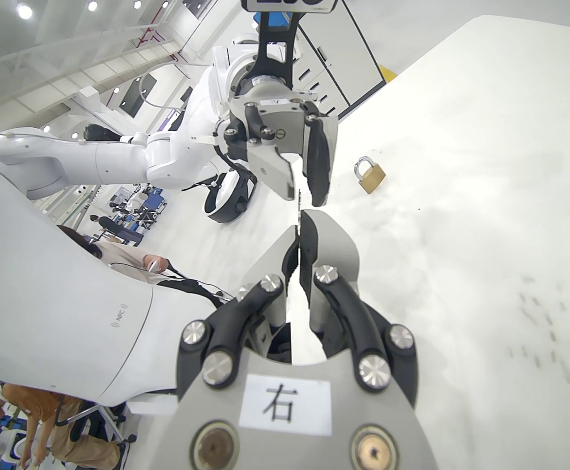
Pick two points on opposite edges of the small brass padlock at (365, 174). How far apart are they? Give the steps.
Real span ≈ 4.1 cm
Edge pixels: (359, 181), (378, 164)
Span in the image = √((378 - 359)² + (181 - 164)²) = 25 px
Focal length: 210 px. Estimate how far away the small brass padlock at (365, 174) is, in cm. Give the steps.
Depth = focal length × real span / span in the image = 210 × 4.1 / 25 = 34.4 cm
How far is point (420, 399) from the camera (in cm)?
18.9
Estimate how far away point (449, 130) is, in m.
0.33
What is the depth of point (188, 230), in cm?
291.2
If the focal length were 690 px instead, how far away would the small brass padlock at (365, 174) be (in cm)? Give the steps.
Depth = focal length × real span / span in the image = 690 × 4.1 / 25 = 113.2 cm
